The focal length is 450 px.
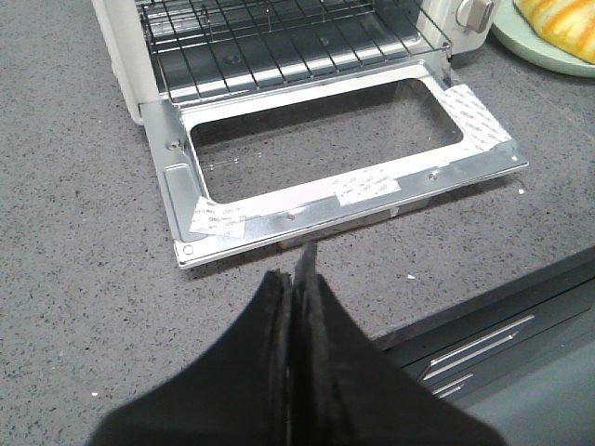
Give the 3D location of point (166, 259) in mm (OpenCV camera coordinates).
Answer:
(-99, 43, 346)

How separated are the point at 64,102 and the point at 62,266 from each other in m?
0.192

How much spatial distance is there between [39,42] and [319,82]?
0.331 metres

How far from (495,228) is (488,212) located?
0.016 metres

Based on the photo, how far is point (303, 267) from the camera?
4.88 inches

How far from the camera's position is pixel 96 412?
0.279m

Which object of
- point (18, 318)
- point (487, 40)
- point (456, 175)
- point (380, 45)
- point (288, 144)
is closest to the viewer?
point (18, 318)

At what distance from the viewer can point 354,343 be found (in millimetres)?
84

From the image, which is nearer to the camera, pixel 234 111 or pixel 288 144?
pixel 234 111

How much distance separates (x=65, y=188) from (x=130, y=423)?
1.239ft

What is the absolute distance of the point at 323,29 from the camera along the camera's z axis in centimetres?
47.3

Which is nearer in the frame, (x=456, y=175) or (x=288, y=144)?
(x=456, y=175)

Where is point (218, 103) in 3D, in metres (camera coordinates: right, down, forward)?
(-0.069, -0.086, 0.396)

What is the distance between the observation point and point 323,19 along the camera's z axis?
0.487m

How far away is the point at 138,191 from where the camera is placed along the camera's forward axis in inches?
15.16

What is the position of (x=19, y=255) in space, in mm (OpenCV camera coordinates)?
(-209, 40, 345)

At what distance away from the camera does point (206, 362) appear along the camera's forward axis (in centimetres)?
7.5

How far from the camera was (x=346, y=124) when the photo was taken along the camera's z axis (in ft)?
1.450

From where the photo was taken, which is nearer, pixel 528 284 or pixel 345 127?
pixel 528 284

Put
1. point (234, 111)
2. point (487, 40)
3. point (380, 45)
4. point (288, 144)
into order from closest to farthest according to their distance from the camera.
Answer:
point (234, 111) < point (288, 144) < point (380, 45) < point (487, 40)

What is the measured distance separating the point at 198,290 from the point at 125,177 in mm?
131

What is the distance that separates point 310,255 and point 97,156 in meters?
0.337

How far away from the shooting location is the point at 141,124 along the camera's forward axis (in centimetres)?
39.6
